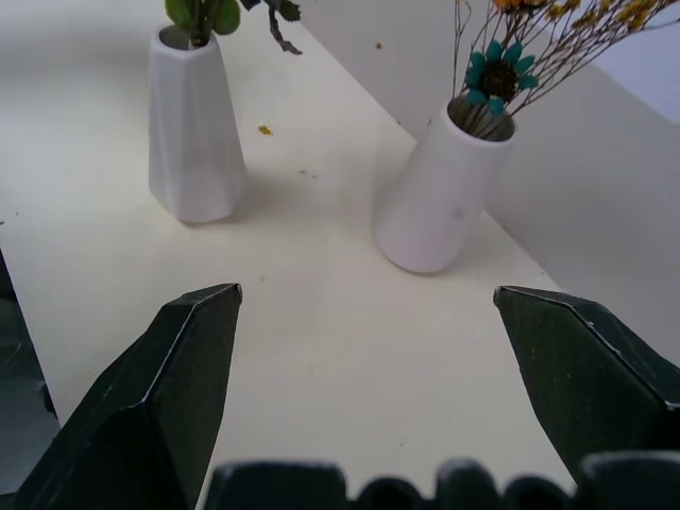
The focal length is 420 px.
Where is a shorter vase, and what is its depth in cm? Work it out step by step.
Position in the image: (426, 215)
Edges: (404, 165), (483, 208)
Size in pixels = √((483 - 404)² + (208 - 165)²) = 90 px
True size ≈ 6.8 cm
Distance from the camera = focal length · true size / size in pixels = 420 · 6.8 / 90 = 31.7 cm
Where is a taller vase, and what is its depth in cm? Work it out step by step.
Position in the image: (197, 167)
Edges: (149, 124), (235, 124)
Size in pixels = 235 - 149 = 86 px
True size ≈ 5.9 cm
Distance from the camera = focal length · true size / size in pixels = 420 · 5.9 / 86 = 28.8 cm
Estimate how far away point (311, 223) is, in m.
0.390
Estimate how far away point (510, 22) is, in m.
0.247
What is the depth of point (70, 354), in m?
0.281
